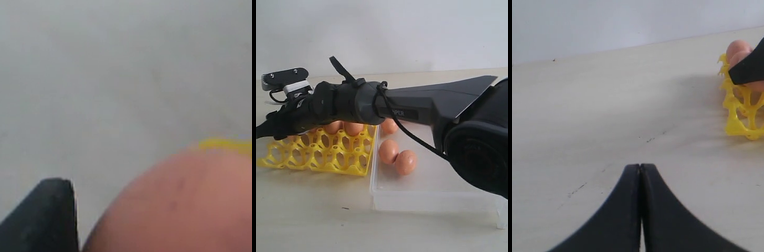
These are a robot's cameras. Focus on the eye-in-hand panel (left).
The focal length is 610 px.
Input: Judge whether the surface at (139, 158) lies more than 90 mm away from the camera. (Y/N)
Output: Y.
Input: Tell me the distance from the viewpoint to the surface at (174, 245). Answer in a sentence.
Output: The scene depth at the surface at (174, 245) is 96 mm.
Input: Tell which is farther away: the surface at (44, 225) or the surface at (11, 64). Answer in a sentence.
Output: Of the surface at (44, 225) and the surface at (11, 64), the camera is farther from the surface at (11, 64).
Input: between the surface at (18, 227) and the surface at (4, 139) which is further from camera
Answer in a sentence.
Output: Between the surface at (18, 227) and the surface at (4, 139), the one lying at greater depth is the surface at (4, 139).
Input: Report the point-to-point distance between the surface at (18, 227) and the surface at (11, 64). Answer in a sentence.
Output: The distance separating the surface at (18, 227) and the surface at (11, 64) is roughly 154 mm.
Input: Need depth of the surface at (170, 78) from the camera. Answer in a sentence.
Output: The distance from the camera to the surface at (170, 78) comes out to 221 mm.
